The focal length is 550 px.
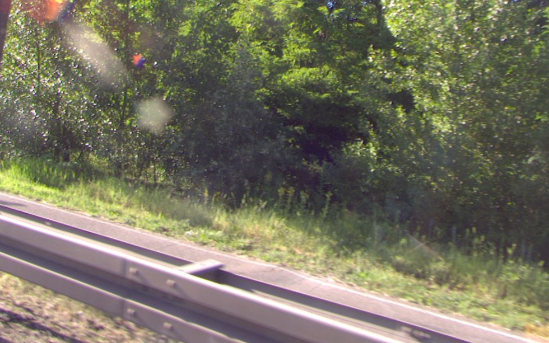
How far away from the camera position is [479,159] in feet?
37.2

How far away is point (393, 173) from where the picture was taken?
11.3m

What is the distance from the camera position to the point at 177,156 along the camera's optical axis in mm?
11783

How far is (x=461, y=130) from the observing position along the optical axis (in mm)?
10139

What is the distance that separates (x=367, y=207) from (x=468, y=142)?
9.29ft

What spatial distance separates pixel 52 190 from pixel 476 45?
810cm

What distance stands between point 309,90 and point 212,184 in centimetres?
588

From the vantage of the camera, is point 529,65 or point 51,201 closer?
point 51,201

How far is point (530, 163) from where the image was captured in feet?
31.8

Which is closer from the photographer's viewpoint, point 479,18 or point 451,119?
point 479,18

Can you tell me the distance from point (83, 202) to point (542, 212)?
772cm

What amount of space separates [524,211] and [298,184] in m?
6.55

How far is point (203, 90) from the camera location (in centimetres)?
1112

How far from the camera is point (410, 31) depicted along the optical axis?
11.3 m

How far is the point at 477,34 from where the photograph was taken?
993cm

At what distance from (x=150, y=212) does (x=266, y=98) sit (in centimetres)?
624

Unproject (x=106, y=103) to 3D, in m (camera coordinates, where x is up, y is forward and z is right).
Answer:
(1.36, 11.18, -3.51)

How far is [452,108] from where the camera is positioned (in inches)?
433

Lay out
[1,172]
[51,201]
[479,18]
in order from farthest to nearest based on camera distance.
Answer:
1. [1,172]
2. [479,18]
3. [51,201]

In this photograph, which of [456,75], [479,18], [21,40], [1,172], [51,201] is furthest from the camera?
[21,40]

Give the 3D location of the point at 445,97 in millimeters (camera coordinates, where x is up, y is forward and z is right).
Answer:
(1317, 10393, 3097)

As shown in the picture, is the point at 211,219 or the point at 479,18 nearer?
the point at 211,219

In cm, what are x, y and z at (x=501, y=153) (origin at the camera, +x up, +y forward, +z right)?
(33, 1022, 395)
